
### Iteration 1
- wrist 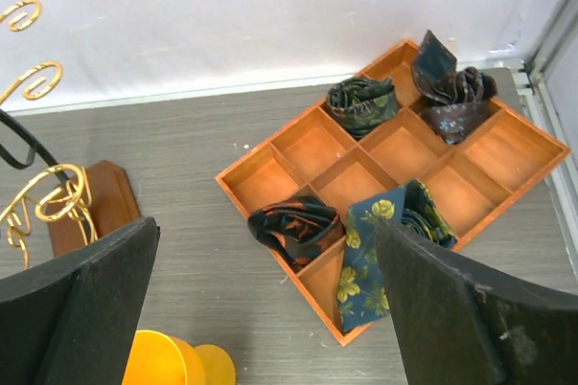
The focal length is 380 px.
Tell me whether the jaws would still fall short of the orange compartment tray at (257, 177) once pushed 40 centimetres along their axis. nope

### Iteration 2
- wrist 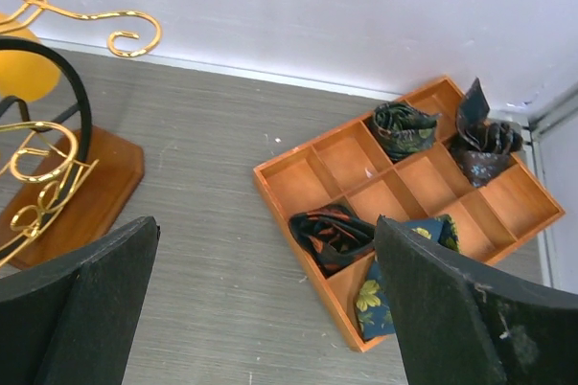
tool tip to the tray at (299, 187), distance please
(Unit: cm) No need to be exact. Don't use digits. forty centimetres
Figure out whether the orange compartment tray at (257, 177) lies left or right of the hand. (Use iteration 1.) left
